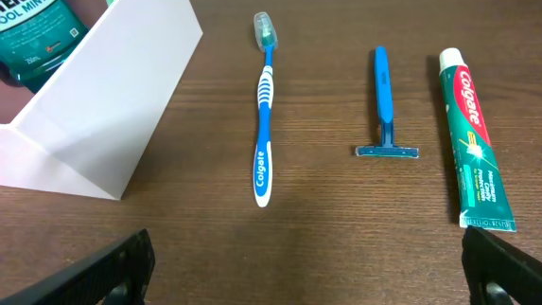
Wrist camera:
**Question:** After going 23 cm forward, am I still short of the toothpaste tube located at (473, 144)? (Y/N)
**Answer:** N.

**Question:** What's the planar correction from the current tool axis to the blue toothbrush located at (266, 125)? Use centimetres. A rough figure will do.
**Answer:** 3 cm to the left / 2 cm down.

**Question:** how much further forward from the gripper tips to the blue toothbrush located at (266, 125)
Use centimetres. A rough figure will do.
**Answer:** 15 cm.

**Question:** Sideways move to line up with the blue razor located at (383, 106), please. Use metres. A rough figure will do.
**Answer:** 0.06 m to the right.

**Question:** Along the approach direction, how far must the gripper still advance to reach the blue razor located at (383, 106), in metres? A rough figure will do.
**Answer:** 0.15 m.

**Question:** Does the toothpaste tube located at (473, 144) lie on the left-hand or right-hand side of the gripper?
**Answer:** Right.

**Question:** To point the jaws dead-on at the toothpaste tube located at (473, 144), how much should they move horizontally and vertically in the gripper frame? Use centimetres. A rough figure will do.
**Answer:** 12 cm to the right / 2 cm down.

